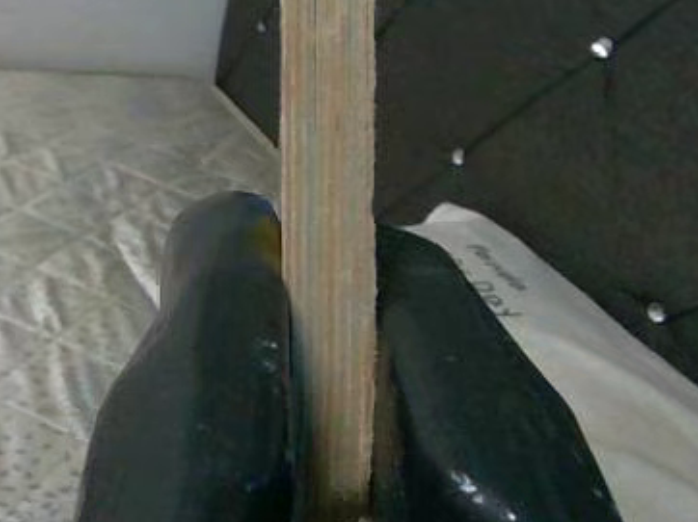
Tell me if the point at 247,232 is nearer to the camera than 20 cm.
yes

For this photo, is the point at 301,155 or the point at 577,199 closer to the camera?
point at 301,155

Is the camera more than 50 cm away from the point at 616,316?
yes

